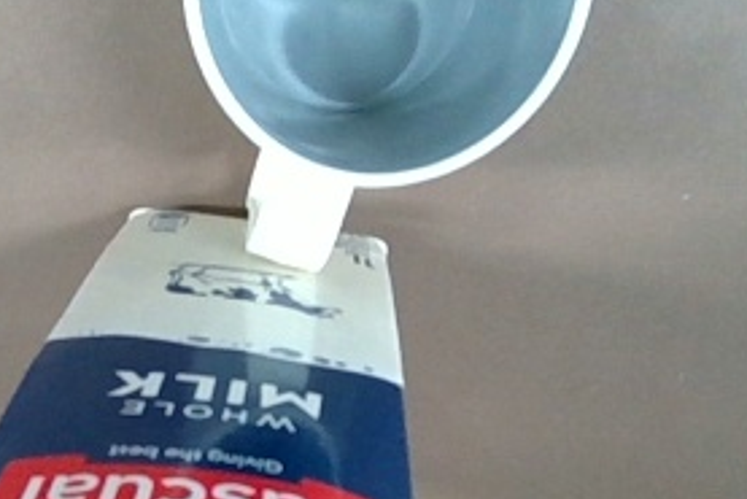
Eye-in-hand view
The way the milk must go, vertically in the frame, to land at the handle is up.
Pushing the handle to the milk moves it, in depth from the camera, closer
